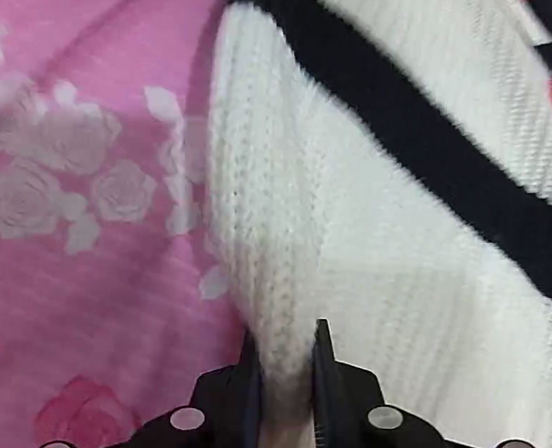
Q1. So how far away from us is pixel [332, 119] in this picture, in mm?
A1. 162 mm

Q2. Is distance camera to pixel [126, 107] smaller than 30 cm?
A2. yes

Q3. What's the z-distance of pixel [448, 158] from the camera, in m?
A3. 0.189 m

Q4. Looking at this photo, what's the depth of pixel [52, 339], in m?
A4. 0.112 m

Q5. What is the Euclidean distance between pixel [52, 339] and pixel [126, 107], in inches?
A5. 3.0 in

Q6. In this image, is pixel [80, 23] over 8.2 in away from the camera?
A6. no

